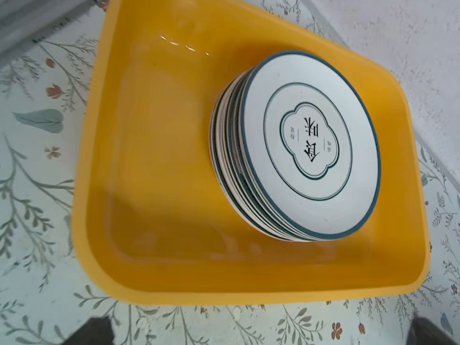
Q: Depth estimate for the yellow bin, please. Measure in cm. Answer in a sentence.
A: The scene depth at the yellow bin is 27.3 cm.
Q: Estimate the yellow bin's real width, not how big it looks in the image. Measure in cm. Answer in a sentence.
A: In reality, the yellow bin is 24.8 cm wide.
Q: Compute the depth of the top plate seen at <307, 132> in camera coordinates. Measure in cm. Answer in a sentence.
A: The top plate seen at <307, 132> has a depth from the camera of 32.3 cm.
